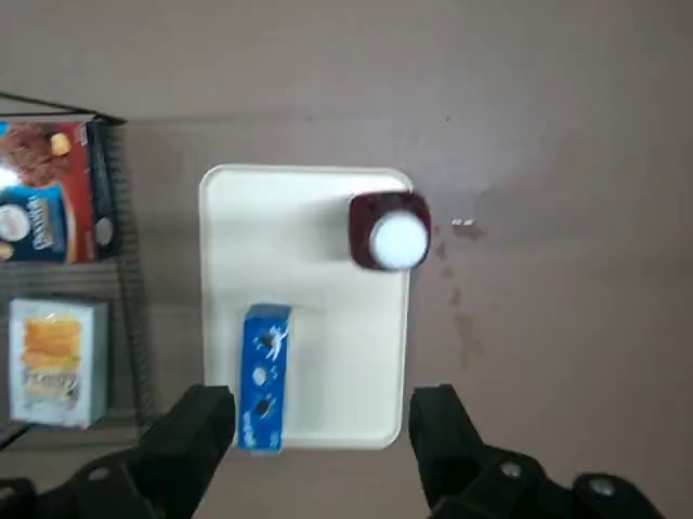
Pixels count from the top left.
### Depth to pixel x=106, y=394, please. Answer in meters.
Looks like 0.559 meters.

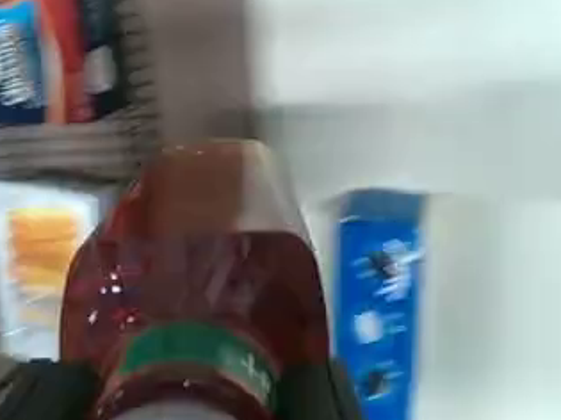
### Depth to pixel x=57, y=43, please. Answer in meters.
Looks like 0.461 meters.

